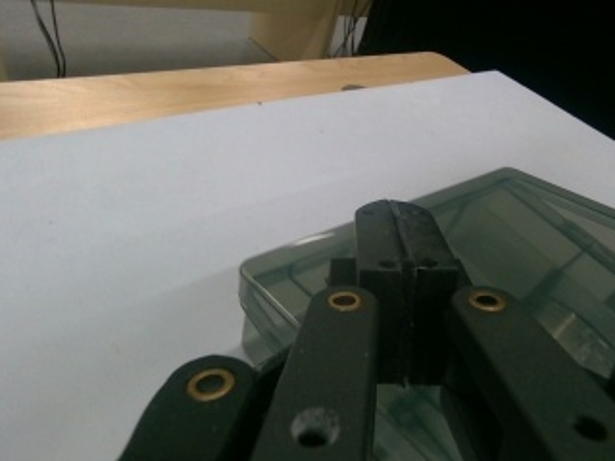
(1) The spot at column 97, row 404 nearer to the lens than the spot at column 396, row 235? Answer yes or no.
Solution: no
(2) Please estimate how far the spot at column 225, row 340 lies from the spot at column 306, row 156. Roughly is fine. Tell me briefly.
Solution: Looks like 16 cm.
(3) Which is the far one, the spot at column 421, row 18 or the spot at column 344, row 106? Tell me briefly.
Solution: The spot at column 421, row 18, by depth.
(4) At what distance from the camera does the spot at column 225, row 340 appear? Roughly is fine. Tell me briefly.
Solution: 18 cm from the camera.
